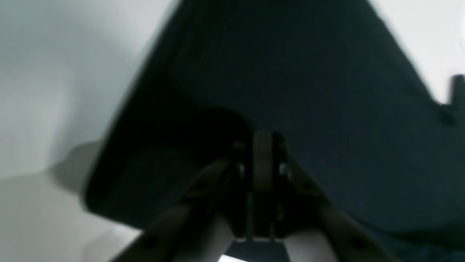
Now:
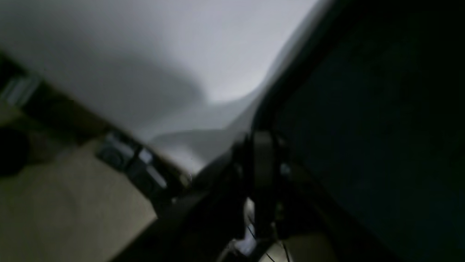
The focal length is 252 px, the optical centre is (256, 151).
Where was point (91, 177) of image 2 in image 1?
out of view
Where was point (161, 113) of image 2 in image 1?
out of view
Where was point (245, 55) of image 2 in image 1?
out of view
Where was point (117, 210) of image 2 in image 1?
out of view
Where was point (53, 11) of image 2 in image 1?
out of view
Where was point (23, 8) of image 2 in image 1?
out of view
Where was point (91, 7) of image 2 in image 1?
out of view
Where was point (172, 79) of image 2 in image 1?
out of view
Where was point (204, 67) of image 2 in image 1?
out of view
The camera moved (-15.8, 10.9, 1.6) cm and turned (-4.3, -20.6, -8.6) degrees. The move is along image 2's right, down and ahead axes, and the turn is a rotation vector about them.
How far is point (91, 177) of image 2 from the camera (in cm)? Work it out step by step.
In image 1: out of view, so can't triangulate
Depth by eye: about 78.3 cm
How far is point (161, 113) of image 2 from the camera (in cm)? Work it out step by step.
In image 1: out of view, so can't triangulate
Depth by eye: about 13.6 cm
